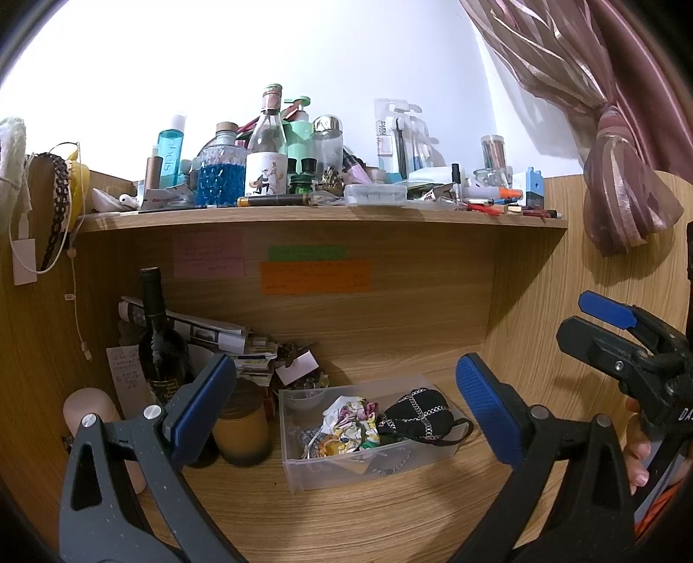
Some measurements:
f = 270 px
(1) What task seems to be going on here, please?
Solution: Possibly picking up or sorting household items
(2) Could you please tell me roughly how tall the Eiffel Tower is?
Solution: About 330 metres
(3) How far away from the viewer does the side panel seen at [519, 303] sit? Give it in millimetres. A rough figure will do. Spell it out.
Solution: Four hundred eighty-three millimetres.
(4) need distance the side panel seen at [519, 303] to pixel [318, 361]
Give it in millimetres. A rough figure will do. Spell it out.
Solution: Four hundred forty-three millimetres.
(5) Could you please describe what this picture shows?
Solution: A gripper with blue-padded jaws faces a wooden shelving unit with many bottles and small items on top, and a clear plastic bin, a dark bottle and papers below, beside a tied-back pink curtain.
(6) Could you estimate how far the brown jar seen at [240, 431] is from the camera? Give it in millimetres. A rough figure will do. Spell it out.
Solution: Two hundred eighty-three millimetres.
(7) Tell me the distance from the viewpoint to the cluttered shelf seen at [320, 214]. Give it in millimetres. A rough figure will do. Spell it out.
Solution: Two hundred sixty-two millimetres.
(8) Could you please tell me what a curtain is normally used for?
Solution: Covering a window
